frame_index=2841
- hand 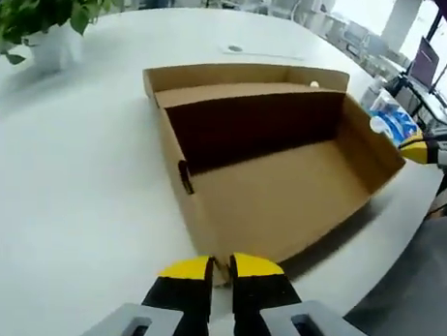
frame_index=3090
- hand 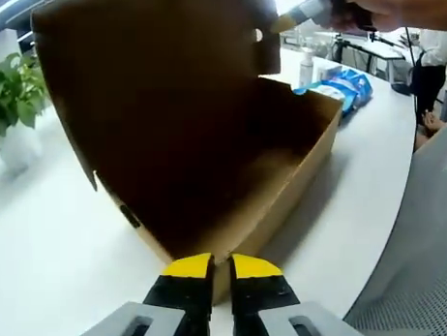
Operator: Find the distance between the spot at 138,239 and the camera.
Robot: approximately 22 cm
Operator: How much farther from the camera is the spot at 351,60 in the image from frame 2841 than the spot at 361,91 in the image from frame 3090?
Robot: 35 cm
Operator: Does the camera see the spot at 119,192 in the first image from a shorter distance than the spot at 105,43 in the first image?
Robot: yes
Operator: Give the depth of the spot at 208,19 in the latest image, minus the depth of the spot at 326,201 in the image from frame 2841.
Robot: -7 cm
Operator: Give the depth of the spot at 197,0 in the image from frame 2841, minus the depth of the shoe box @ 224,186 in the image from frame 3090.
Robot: 194 cm
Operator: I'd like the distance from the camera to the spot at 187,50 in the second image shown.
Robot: approximately 19 cm
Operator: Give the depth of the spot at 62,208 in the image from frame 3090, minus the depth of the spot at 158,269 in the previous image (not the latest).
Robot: 8 cm
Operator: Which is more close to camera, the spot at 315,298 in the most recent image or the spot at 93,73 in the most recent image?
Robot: the spot at 93,73 in the most recent image
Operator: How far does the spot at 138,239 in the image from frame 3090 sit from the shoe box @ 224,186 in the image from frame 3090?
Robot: approximately 13 cm
